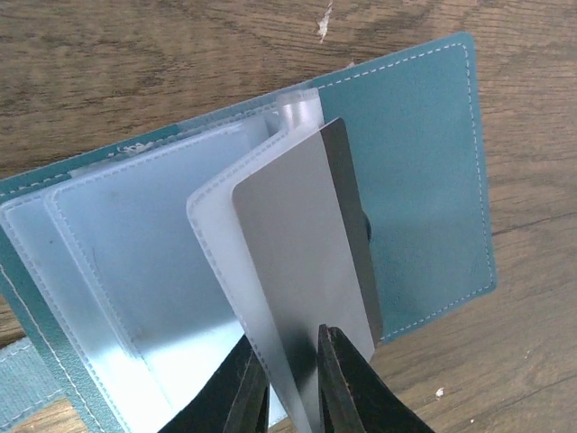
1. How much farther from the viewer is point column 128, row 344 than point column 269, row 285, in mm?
Roughly 25 millimeters.
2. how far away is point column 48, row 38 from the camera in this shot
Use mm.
Around 88 millimeters.
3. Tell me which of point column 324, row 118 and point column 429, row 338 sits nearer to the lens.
That's point column 324, row 118.
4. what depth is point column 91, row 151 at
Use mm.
Depth: 95 millimeters.
